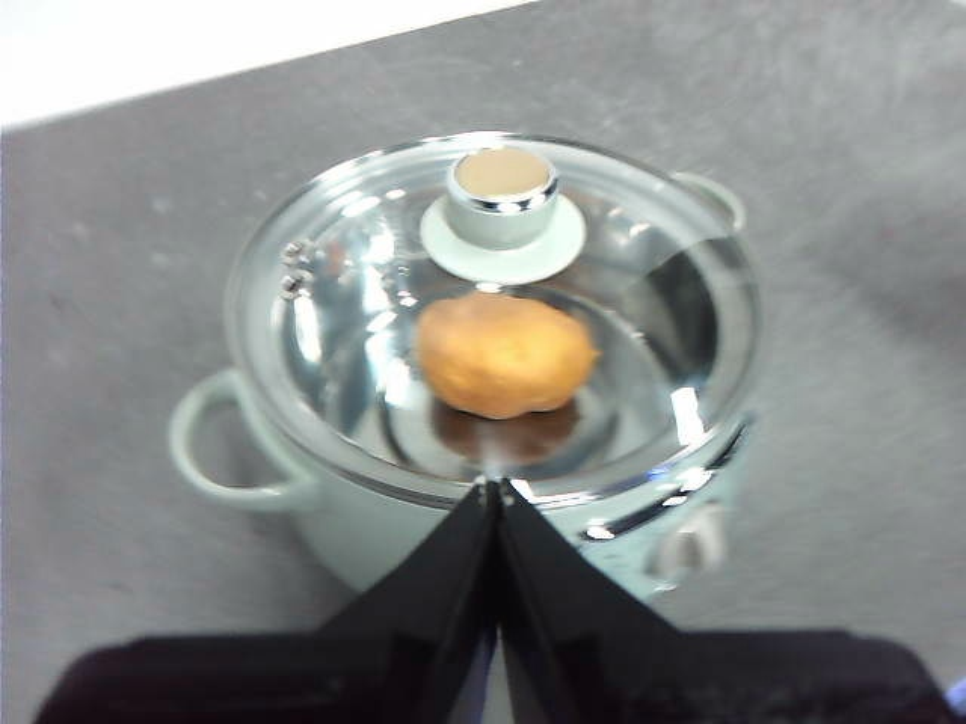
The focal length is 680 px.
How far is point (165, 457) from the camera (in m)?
0.418
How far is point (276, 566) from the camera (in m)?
0.373
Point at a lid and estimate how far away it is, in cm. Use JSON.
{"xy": [334, 282], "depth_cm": 36.0}
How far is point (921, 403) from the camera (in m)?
0.444
